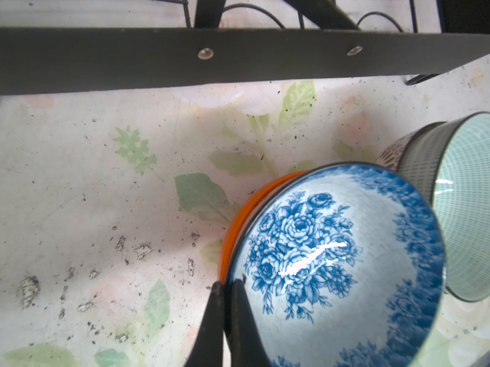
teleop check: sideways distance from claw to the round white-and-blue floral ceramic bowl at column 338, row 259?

right by 7.2 cm

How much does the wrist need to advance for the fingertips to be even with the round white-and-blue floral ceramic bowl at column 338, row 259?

approx. 3.4 cm

